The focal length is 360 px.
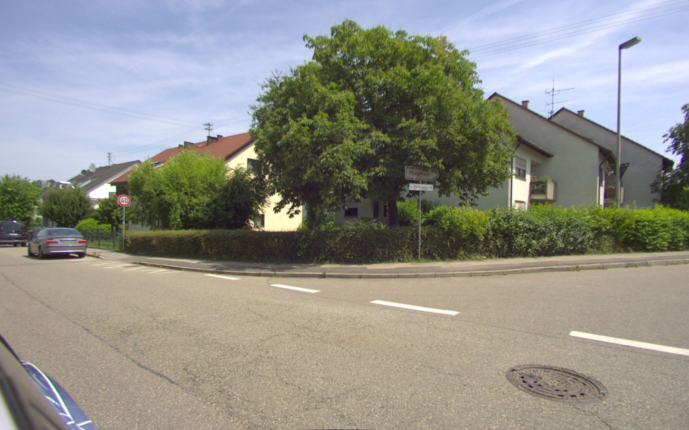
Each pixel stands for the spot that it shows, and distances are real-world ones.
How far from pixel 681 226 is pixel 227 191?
26.5 meters

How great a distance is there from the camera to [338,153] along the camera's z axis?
1063 centimetres

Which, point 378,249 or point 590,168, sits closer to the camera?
point 378,249

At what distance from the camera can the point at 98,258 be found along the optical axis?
17.1 metres

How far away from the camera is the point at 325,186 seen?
11740 mm

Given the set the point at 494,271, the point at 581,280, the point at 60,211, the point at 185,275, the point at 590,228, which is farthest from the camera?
the point at 60,211

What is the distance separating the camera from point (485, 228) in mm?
12020

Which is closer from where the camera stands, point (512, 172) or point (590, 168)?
point (512, 172)

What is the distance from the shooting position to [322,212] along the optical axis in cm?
2859

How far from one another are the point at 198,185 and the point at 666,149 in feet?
125

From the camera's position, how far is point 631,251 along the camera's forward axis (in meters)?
14.1

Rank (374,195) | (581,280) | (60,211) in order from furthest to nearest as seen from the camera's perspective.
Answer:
1. (60,211)
2. (374,195)
3. (581,280)

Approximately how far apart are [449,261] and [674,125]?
30403 mm

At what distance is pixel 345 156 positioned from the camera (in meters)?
10.7

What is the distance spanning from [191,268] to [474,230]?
9539 millimetres

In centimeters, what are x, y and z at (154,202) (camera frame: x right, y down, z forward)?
(-1399, -83, 2708)

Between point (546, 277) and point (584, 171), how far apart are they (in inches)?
817

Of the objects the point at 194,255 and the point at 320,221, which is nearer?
the point at 194,255

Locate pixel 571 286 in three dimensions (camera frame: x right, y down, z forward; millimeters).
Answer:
(5104, 1568, 7878)

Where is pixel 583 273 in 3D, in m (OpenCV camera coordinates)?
(6.85, 1.62, 10.04)

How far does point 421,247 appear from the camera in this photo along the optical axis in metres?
11.7

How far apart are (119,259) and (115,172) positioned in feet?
135

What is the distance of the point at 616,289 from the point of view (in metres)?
7.49
